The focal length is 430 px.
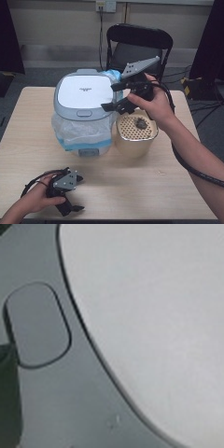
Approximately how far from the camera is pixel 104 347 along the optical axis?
14.9 centimetres

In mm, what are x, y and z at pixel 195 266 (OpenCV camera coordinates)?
(34, -28, 173)

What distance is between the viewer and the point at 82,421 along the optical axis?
13.3 centimetres

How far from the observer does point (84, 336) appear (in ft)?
0.50

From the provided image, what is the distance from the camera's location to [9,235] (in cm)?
20.4

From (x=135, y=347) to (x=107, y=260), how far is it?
4.8cm

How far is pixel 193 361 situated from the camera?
0.14 m

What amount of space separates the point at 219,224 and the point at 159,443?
0.366ft

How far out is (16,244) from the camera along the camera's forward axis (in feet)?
0.64

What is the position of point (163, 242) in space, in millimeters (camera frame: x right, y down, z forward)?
(22, -40, 185)

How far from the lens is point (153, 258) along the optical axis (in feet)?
0.59

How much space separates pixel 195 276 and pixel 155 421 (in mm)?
67

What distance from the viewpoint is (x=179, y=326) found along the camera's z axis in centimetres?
15.2

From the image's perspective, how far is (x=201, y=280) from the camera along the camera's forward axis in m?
0.17

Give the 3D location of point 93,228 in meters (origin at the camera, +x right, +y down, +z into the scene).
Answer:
(-0.008, -0.048, 0.194)

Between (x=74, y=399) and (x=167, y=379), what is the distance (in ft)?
0.10

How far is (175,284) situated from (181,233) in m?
0.04

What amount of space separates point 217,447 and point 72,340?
0.06 metres
